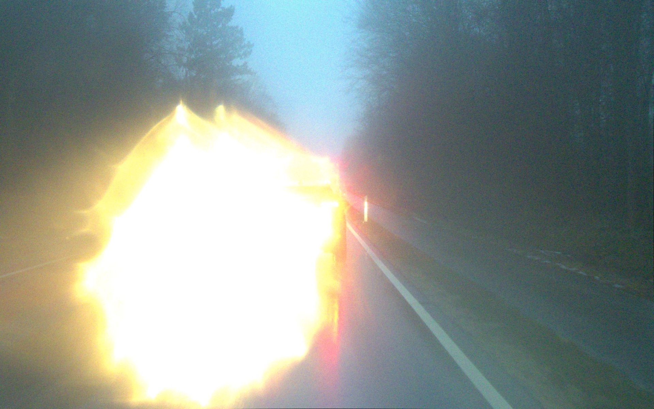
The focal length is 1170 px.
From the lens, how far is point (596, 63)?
1769 inches

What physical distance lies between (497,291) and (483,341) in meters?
4.88

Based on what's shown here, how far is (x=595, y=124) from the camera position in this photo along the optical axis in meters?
39.2

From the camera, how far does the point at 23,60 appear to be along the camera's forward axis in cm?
5462

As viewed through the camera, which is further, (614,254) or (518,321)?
(614,254)

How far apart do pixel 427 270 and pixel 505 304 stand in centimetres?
539

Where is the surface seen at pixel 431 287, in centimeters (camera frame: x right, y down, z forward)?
(160, 130, 1752)

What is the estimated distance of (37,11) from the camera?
5464 cm

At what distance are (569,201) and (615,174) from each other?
3851mm

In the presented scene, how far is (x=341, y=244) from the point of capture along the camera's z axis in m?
21.0

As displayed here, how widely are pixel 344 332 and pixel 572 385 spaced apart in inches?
470

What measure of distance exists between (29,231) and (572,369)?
1323 inches

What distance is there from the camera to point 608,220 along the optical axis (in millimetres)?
35130

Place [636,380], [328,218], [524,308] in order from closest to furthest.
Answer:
1. [636,380]
2. [524,308]
3. [328,218]

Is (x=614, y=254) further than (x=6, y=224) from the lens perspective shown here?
No

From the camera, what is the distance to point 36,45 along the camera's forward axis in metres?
54.9

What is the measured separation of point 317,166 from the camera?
69.2ft

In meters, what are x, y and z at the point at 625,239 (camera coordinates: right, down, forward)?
(8.39, 1.09, 32.56)

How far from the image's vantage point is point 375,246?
21.1m

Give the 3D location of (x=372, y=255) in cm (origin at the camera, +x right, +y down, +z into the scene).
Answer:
(85, 99, 2092)

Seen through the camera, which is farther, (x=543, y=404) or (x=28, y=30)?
(x=28, y=30)

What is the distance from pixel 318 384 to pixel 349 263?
2.22m

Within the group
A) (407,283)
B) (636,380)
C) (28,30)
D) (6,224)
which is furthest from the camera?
(28,30)
